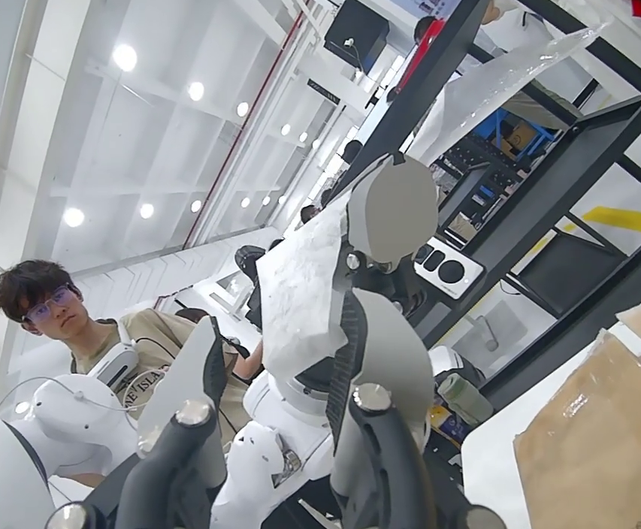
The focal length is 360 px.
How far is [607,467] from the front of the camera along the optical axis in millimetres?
204

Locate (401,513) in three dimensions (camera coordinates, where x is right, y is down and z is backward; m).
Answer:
(0.014, 0.044, -0.061)

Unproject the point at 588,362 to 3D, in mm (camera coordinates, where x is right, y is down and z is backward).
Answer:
(195, 73, -264)

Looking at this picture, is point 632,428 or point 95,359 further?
point 95,359

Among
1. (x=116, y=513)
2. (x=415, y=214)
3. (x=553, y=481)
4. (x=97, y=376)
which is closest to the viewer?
(x=116, y=513)

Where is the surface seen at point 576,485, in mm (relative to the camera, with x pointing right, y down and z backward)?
(161, 138, -216)

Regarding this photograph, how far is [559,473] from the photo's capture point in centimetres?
23.5

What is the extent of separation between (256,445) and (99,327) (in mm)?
813

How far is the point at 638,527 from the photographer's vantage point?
0.544 ft

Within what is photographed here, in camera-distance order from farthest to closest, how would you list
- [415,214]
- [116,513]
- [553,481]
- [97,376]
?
[97,376] → [553,481] → [415,214] → [116,513]

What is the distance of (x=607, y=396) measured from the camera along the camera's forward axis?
23.2cm

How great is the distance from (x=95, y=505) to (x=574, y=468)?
0.912 ft

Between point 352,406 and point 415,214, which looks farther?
point 415,214

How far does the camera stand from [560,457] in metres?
0.242

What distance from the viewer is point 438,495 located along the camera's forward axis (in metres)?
0.069

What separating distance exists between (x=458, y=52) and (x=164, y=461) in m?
0.902

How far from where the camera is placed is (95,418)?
45.1 cm

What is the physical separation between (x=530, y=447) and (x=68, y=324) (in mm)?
1009

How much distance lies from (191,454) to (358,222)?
12.3 centimetres

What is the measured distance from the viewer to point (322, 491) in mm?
761

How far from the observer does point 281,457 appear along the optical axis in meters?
0.297

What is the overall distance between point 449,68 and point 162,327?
2.984ft

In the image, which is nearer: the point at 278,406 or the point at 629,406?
the point at 629,406
